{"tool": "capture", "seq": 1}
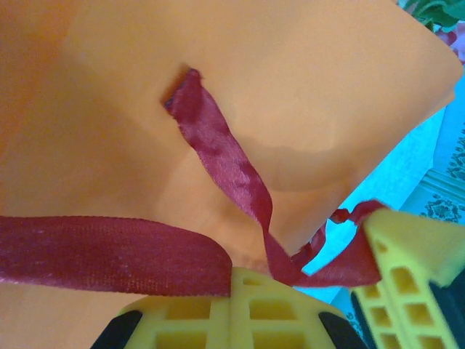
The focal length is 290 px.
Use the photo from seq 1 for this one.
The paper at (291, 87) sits 0.141 meters from the camera.
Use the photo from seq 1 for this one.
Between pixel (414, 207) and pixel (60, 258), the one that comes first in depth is pixel (60, 258).
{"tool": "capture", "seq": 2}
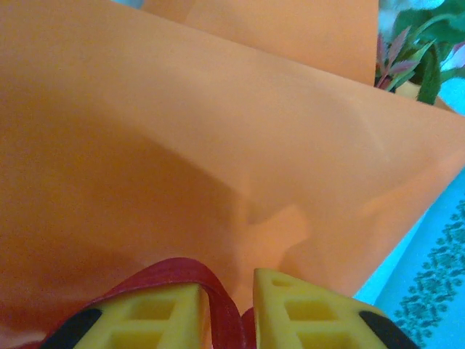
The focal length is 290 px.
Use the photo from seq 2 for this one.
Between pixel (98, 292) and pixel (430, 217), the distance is 0.728 meters.
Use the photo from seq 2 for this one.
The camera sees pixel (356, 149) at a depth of 0.108 meters.
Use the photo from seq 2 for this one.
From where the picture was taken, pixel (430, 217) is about 0.625 meters away.
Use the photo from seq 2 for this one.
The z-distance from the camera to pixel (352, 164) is 0.108 meters.
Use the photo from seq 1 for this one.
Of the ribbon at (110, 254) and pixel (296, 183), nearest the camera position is the ribbon at (110, 254).
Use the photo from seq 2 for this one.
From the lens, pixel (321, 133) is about 0.104 meters away.
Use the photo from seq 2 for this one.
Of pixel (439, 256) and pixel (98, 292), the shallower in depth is pixel (98, 292).
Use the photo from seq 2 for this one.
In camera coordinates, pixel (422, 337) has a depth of 0.565 meters.
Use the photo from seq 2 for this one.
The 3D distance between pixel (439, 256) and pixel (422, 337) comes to 0.167 meters.
